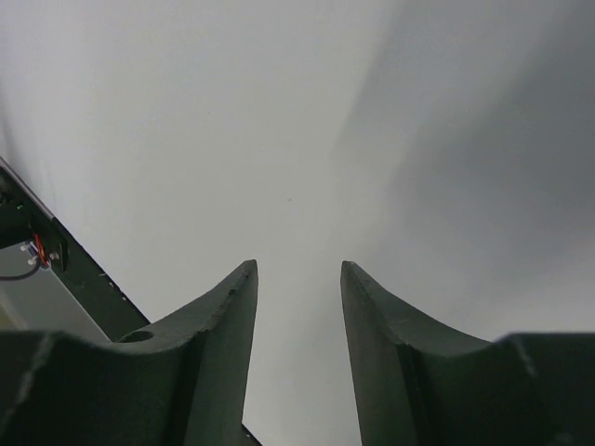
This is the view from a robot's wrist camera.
How far back from the lens is the point at (350, 216)? In centimetres, please. No need to be exact. Don't use digits. Answer: twenty-three centimetres
does the point at (223, 78) sit further than 13 centimetres away from the lens Answer: yes
How far off is the point at (216, 393) from whoever took this picture? In centimetres, please. No need to be exact. Don't use digits. Answer: eight centimetres
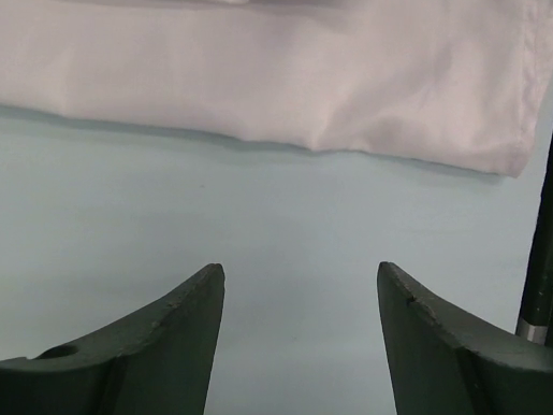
How far back from the lens is the point at (175, 152)? In centimetres, please. No need to be exact. Don't use digits. Answer: twenty centimetres
does the point at (409, 191) sit further than 30 centimetres away from the lens Answer: no
How far off is the point at (505, 26) from whoever took this picture? In centimetres, please. No need to be exact. Don't use digits. Answer: nineteen centimetres
